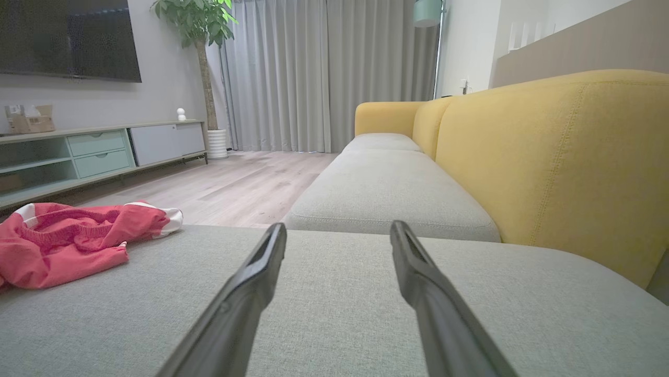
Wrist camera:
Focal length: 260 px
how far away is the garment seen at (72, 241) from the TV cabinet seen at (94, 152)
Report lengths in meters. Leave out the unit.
2.004
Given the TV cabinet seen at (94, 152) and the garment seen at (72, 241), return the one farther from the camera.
TV cabinet
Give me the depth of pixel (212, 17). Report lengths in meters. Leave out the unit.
2.762
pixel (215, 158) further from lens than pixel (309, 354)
Yes.
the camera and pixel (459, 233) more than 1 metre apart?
No.
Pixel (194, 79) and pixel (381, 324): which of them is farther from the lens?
pixel (194, 79)
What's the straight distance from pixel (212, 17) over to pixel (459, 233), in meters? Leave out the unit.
3.470
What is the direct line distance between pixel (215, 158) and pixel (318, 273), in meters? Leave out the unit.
3.444
